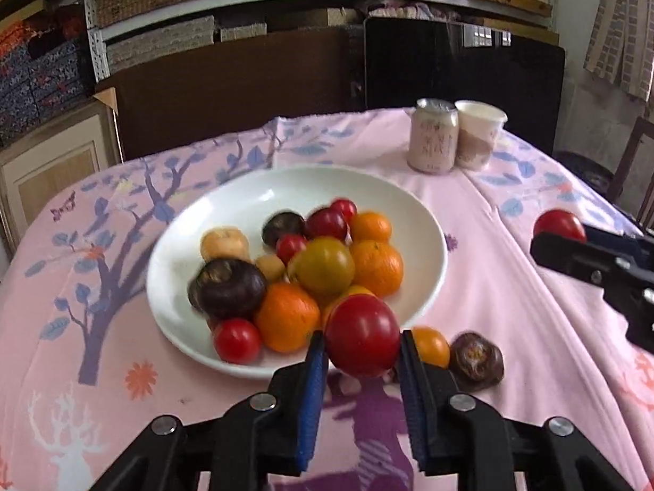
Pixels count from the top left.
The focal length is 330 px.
If the frame stays fixed, which way must the picture move to put the dark purple-brown fruit at x=476, y=362 in the centre, right or left?
left
If the arm slides the red tomato at x=361, y=331 to the left in the image, does that move it away from or toward the paper cup at x=482, y=122?
away from
Would the lens need a shorter focus distance for the red tomato at x=361, y=331 than for the dark purple-brown fruit at x=476, y=362?
yes
Splitting the picture with one vertical line so the dark purple-brown fruit at x=476, y=362 and the red tomato at x=361, y=331 land on different sides, which side gets the dark purple-brown fruit at x=476, y=362: left or right?
right
